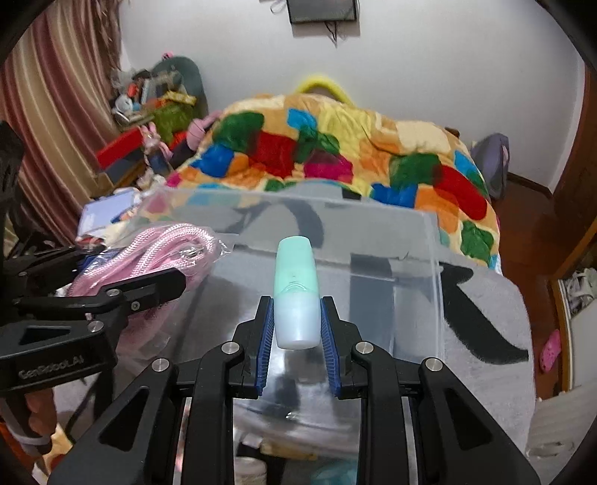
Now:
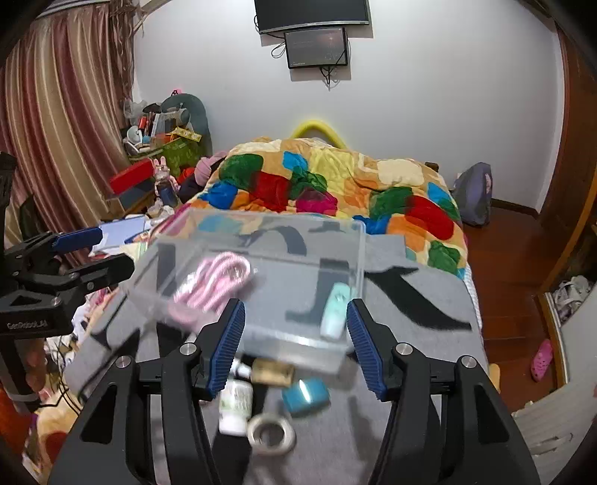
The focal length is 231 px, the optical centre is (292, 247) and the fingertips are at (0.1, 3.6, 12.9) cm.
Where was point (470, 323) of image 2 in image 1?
[528, 349]
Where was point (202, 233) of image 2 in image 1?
[192, 207]
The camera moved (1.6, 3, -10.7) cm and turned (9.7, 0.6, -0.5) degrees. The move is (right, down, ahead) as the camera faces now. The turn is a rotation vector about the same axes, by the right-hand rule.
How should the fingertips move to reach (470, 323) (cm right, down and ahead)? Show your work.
In image 1: (528, 349)
Lens distortion: too large to triangulate
Estimated depth ≈ 20.8 cm
Right of the camera ≈ 21.7 cm
Down from the camera ≈ 9.2 cm
From the fingertips = (right, down, depth) − fingertips = (21.7, 9.2, 20.8) − (0.1, 3.6, 12.9) = (21.6, 5.6, 7.9) cm
Is that point where the fingertips would close? no
